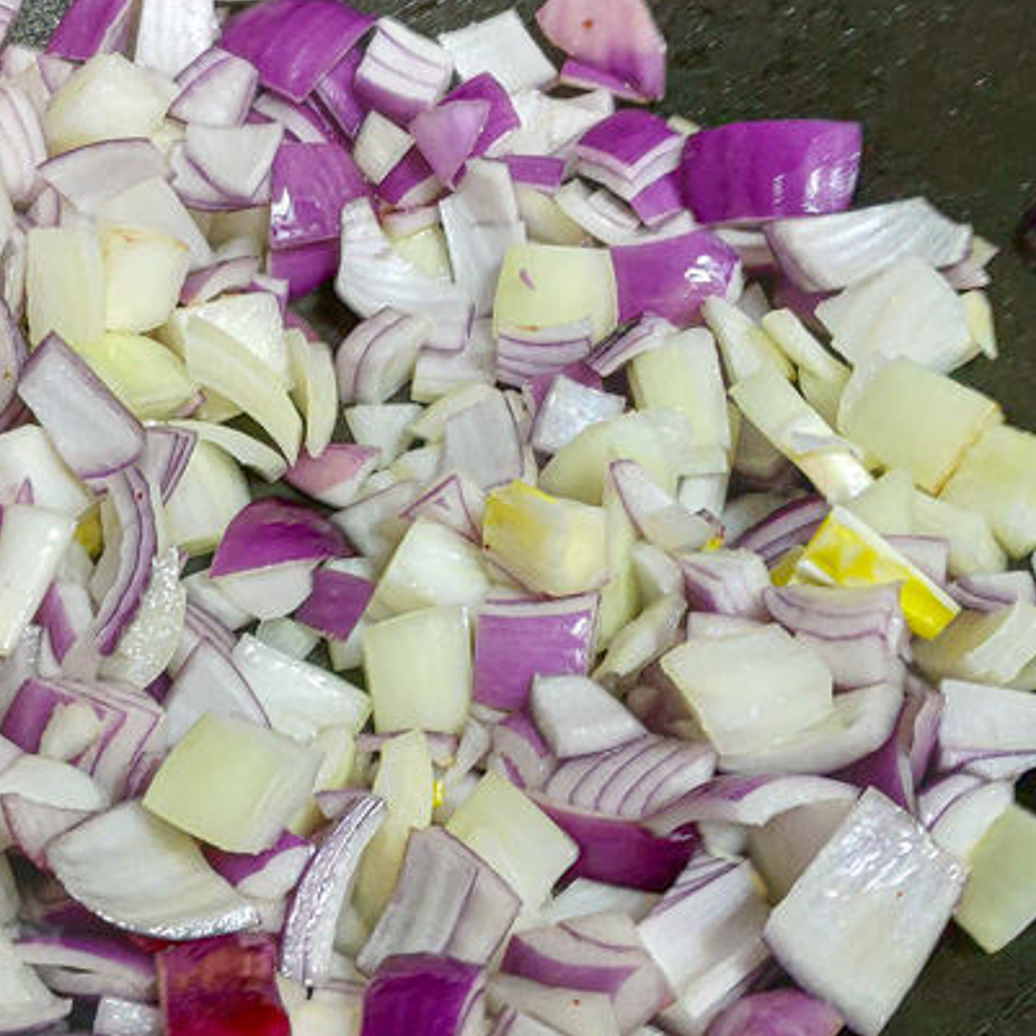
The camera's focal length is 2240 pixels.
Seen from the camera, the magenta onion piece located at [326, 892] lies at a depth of 11.3 in.
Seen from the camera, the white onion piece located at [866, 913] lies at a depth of 11.1 in.
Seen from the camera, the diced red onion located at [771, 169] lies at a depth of 13.7 in.
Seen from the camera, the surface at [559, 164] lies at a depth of 14.2 in.
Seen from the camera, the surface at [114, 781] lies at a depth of 11.7 in.
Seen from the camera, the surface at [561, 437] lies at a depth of 13.2 in.
